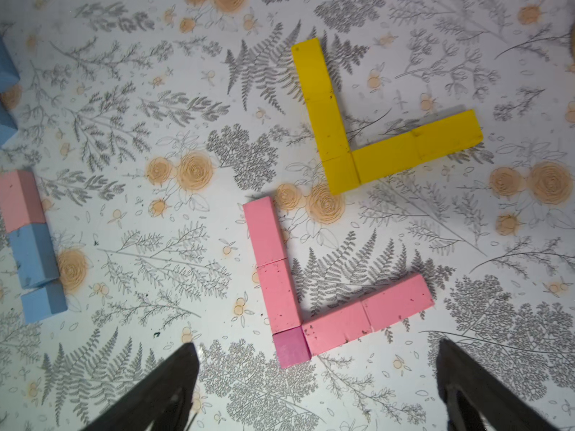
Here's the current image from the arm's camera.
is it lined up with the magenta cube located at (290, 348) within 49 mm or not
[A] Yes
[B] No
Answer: [B] No
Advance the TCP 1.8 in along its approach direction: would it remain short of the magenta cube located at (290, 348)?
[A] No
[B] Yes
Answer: [B] Yes
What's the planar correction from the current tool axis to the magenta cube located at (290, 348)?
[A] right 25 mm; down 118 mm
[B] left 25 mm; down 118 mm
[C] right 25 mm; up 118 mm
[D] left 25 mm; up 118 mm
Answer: [B] left 25 mm; down 118 mm
